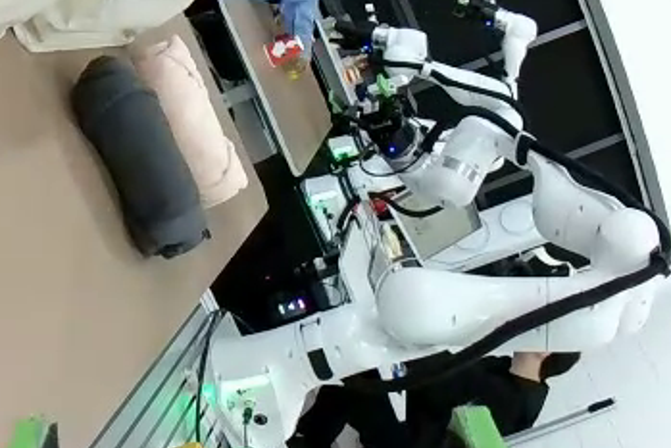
Prompt: From the image, estimate how long the dark grey towel really is. Report lengths in mm.
Response: approximately 212 mm

Prompt: What's the grasp width for the dark grey towel (mm)?
Response: approximately 71 mm

Prompt: Report the depth value at the dark grey towel. Report lengths in mm.
Response: approximately 657 mm

